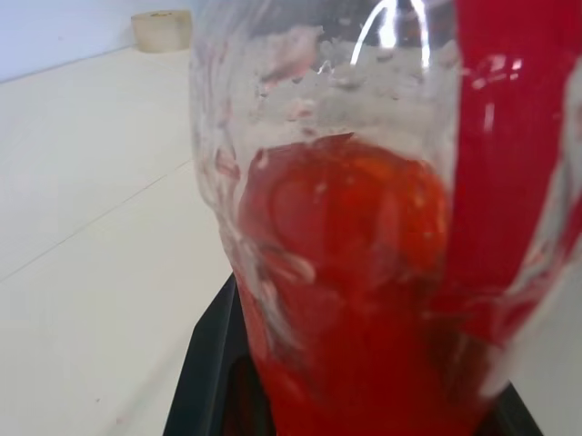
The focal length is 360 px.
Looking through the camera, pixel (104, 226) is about 0.232 m away.
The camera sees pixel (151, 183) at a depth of 0.268 m.
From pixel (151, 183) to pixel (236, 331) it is 0.226 m.
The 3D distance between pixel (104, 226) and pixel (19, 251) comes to 0.050 m.
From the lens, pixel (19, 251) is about 0.217 m away.
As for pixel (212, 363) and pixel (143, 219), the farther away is pixel (143, 219).
